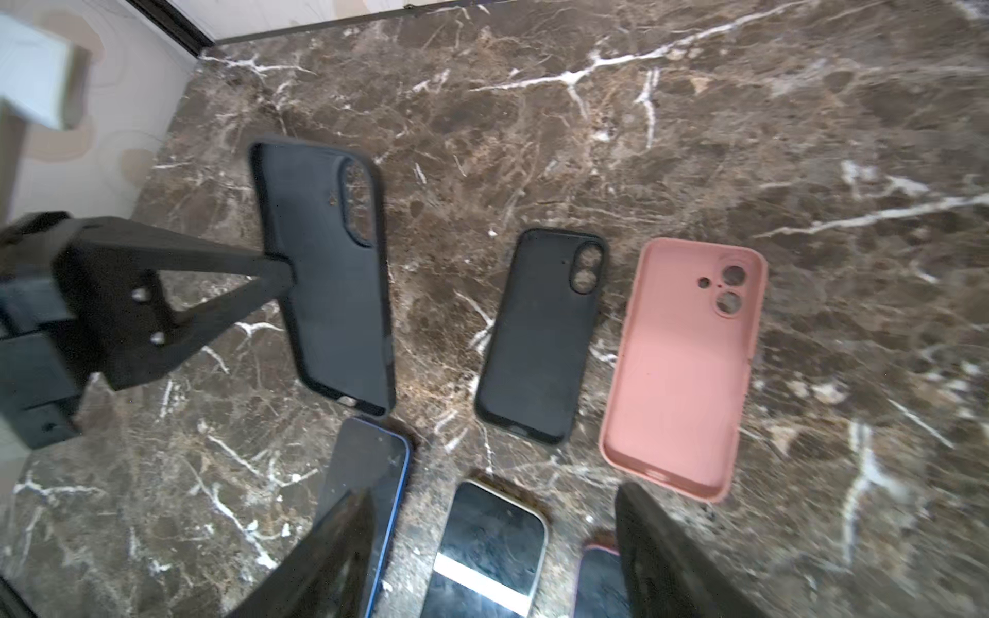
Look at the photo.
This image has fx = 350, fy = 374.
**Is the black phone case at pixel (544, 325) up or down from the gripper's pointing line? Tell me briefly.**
Move down.

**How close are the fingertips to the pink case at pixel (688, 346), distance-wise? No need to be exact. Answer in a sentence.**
Measured from the fingertips, the pink case at pixel (688, 346) is 188 millimeters away.

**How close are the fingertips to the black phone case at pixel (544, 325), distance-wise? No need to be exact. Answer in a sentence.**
Measured from the fingertips, the black phone case at pixel (544, 325) is 177 millimeters away.

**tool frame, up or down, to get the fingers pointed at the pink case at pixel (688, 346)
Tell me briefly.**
The gripper should go down.

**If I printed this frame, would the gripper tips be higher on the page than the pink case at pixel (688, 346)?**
No.

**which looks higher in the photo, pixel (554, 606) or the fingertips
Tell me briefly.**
In the photo, the fingertips appear higher than pixel (554, 606).

